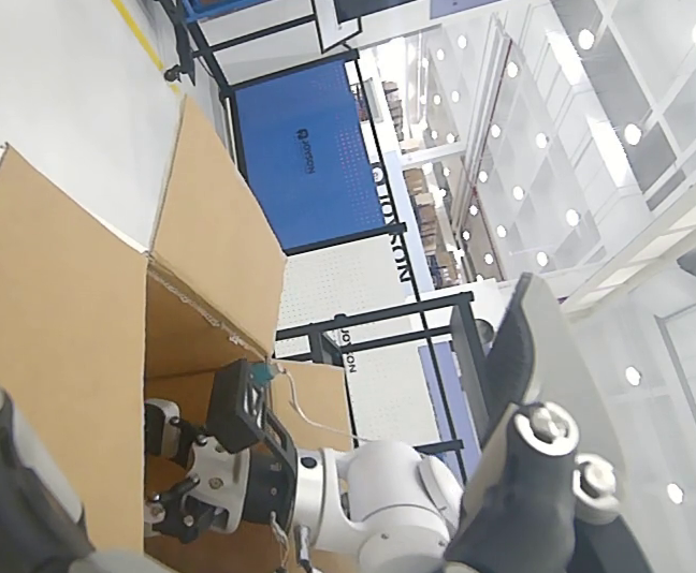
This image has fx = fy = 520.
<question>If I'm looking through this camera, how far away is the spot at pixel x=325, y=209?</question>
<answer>Along the camera's viewing axis, the spot at pixel x=325, y=209 is 346.0 centimeters out.</answer>
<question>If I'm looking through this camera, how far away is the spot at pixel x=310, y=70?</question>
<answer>Along the camera's viewing axis, the spot at pixel x=310, y=70 is 378.0 centimeters out.</answer>
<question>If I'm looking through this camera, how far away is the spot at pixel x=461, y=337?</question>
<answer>Along the camera's viewing axis, the spot at pixel x=461, y=337 is 119.3 centimeters out.</answer>
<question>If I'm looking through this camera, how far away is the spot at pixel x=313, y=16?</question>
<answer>Along the camera's viewing axis, the spot at pixel x=313, y=16 is 329.6 centimeters out.</answer>
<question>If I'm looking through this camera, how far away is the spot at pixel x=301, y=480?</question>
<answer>Along the camera's viewing axis, the spot at pixel x=301, y=480 is 41.3 centimeters out.</answer>
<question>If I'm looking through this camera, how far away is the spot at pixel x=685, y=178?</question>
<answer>Along the camera's viewing axis, the spot at pixel x=685, y=178 is 470.2 centimeters out.</answer>
